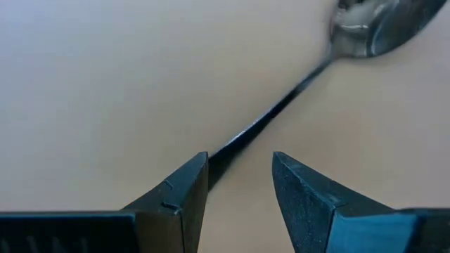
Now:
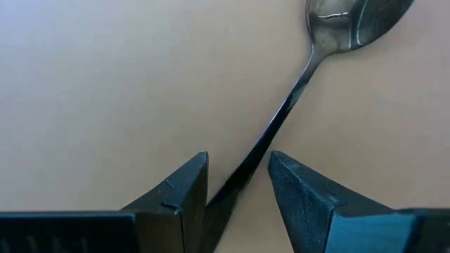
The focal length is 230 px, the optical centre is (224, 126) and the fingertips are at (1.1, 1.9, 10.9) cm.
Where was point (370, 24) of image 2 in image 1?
[387, 37]
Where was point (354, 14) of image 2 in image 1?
[372, 28]
